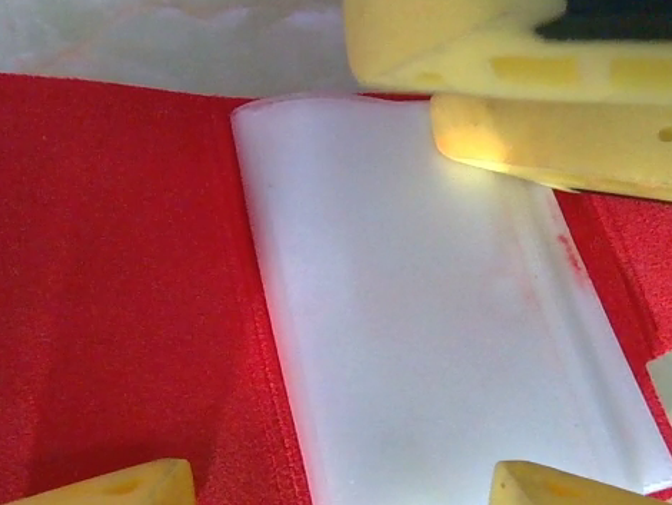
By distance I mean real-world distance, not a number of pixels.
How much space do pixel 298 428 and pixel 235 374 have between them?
0.050 ft

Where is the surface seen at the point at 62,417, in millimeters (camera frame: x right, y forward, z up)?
(-46, 93, -28)

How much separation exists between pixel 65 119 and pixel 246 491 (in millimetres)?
79

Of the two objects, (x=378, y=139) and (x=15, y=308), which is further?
(x=378, y=139)

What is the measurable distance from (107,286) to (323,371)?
0.04 metres

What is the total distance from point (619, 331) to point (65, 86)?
13.2 centimetres

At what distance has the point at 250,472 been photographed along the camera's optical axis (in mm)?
98

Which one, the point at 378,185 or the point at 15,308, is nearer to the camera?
the point at 15,308

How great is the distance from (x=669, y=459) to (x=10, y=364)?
132 mm

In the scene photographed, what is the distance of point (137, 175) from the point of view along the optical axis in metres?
0.11

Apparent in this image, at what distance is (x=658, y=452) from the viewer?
118 mm

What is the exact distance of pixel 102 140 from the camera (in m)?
0.11

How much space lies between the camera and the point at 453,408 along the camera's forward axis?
0.11m

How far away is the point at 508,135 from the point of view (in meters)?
0.12

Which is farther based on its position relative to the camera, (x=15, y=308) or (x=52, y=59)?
(x=52, y=59)

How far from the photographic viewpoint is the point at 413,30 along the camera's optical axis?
2.58 inches

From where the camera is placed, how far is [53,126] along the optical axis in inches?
4.31

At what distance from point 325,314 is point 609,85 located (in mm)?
63

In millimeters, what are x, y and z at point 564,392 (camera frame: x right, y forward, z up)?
(48, 117, -30)

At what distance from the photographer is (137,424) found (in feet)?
0.31

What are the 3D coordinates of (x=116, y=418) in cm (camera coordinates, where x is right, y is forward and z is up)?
(-3.8, 9.5, -2.9)
